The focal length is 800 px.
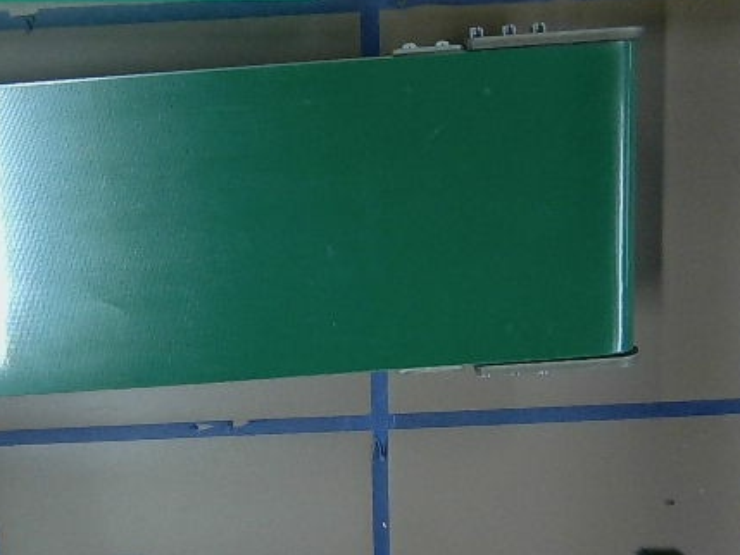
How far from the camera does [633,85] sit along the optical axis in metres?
0.372

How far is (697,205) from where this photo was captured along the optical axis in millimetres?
456

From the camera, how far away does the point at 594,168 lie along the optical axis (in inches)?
14.83

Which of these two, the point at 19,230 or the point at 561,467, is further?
the point at 561,467

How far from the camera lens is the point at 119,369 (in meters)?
0.387

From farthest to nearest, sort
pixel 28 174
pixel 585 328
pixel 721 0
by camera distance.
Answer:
pixel 721 0 > pixel 585 328 > pixel 28 174

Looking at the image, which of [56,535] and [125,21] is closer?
[125,21]

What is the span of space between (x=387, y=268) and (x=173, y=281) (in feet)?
0.336

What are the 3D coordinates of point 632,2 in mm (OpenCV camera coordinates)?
(137, -144, 428)

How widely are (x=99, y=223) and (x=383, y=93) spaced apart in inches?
5.74

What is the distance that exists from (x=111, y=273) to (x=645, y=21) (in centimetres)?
30.4

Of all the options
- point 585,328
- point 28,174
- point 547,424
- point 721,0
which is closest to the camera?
point 28,174

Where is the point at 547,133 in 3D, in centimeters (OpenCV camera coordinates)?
(8.1, -6.6, 37.2)

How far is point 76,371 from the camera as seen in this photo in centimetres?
38.7

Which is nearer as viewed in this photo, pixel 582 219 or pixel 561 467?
pixel 582 219

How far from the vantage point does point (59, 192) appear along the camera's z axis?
369mm

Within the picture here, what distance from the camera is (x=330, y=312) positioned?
1.266ft

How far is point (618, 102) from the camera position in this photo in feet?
1.216

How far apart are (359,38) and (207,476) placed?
0.269 meters

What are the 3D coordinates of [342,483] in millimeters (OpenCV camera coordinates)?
(-17, 125, 485)

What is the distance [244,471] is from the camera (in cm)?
48.0

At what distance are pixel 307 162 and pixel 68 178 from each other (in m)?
0.112

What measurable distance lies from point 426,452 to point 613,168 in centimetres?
20.4
